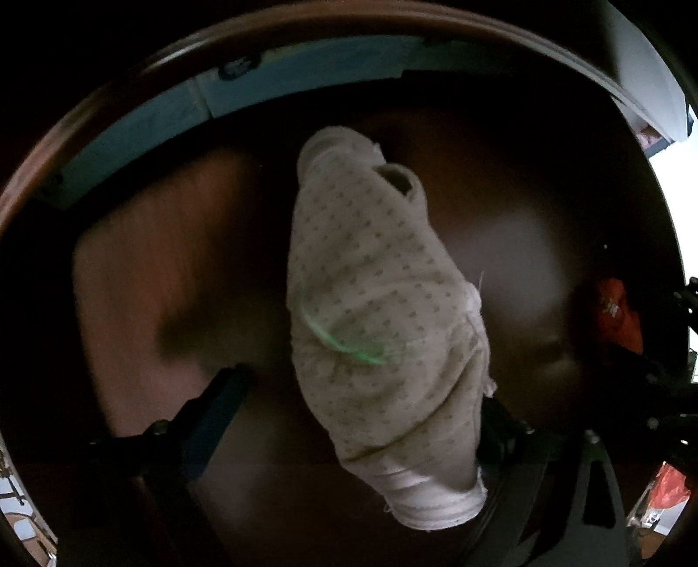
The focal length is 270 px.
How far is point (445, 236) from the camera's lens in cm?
12.6

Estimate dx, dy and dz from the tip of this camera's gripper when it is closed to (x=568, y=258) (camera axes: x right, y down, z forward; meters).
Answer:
(0.159, -0.062, 0.004)

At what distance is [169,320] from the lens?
116mm

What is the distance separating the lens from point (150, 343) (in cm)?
11.3

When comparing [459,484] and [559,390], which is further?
[559,390]

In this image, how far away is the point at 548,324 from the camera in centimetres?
12.9

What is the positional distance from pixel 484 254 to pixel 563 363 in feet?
0.323

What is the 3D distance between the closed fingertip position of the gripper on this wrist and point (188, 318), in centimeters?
8.0

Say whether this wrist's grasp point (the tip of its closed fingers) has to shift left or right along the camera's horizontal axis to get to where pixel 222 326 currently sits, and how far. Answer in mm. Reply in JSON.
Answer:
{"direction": "left", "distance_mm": 56}

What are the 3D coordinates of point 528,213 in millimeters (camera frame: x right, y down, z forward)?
(119, -53, 132)

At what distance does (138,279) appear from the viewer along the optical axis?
115mm

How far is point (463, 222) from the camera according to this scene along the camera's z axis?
0.127 metres

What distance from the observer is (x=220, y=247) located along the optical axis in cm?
12.0

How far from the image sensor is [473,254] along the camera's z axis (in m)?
0.127

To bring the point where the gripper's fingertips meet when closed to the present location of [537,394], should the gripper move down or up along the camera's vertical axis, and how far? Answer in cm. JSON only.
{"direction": "down", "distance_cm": 2.6}

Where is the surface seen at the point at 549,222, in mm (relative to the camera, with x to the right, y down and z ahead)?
(141, -51, 134)

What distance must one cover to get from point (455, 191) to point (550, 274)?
8.4 centimetres

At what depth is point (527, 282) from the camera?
0.425 feet

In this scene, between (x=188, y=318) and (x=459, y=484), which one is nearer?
(x=459, y=484)

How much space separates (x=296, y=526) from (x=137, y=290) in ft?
0.535

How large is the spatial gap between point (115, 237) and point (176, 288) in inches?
2.38

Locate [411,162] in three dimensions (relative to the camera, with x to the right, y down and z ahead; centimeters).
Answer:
(3.8, -7.3, 12.6)

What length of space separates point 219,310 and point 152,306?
4.1cm
